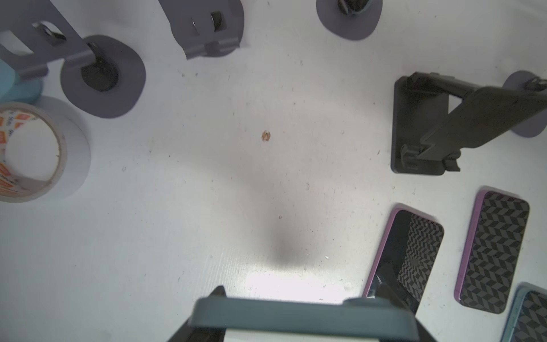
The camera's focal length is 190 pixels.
does the held phone at pixel (295,309) sit closer to the lens than point (279,197) does
Answer yes or no.
yes
Report the depth value at point (176,248). Answer in cm.
It's about 22.3 cm away.
Is point (493,182) less than 50 cm from the camera? Answer yes or no.
yes
Point (474,168) vs point (179,199): is the first one farther from the camera? Answer yes or no.
yes
